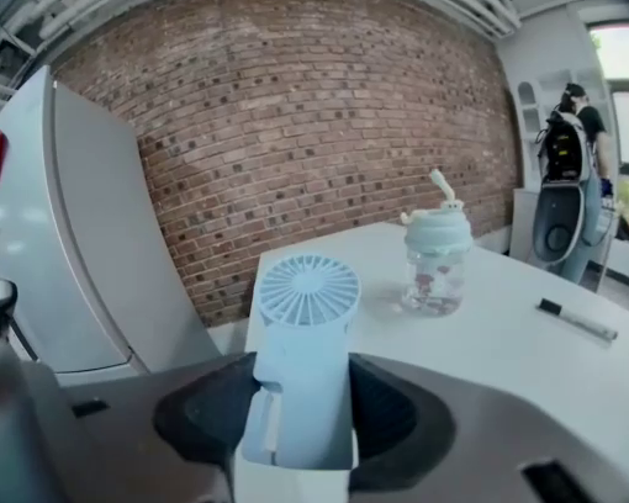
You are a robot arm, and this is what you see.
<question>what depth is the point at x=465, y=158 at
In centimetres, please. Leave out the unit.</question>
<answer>119.0</answer>
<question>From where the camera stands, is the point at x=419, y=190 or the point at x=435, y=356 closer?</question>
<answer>point at x=435, y=356</answer>
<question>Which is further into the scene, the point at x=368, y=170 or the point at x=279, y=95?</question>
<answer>point at x=368, y=170</answer>
